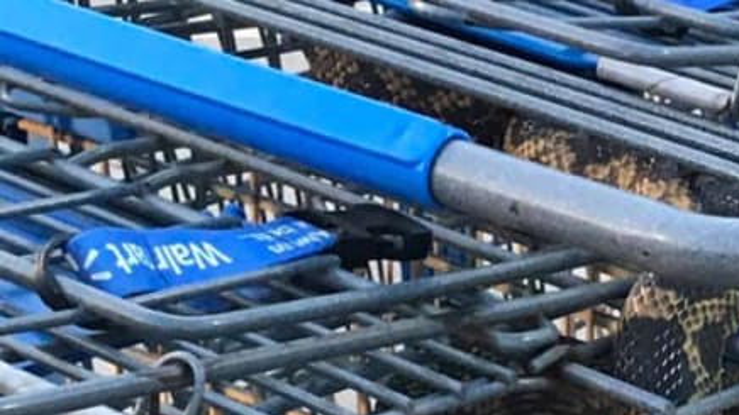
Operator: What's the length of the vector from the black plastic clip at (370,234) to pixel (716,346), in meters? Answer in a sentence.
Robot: The black plastic clip at (370,234) and pixel (716,346) sit about 0.16 m from each other.
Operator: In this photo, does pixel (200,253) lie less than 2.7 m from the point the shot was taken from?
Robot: Yes.
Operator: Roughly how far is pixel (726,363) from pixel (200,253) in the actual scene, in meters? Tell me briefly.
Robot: Straight-line distance, pixel (726,363) to pixel (200,253): 0.25 m.
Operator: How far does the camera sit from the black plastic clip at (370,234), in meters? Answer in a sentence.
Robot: The photo places the black plastic clip at (370,234) at a depth of 1.25 m.
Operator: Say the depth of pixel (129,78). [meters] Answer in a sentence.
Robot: Pixel (129,78) sits 1.27 m from the camera.
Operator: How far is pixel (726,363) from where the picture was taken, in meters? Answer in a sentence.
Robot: The distance from the camera to pixel (726,363) comes out to 1.32 m.
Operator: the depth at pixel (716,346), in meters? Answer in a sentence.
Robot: The depth at pixel (716,346) is 1.28 m.
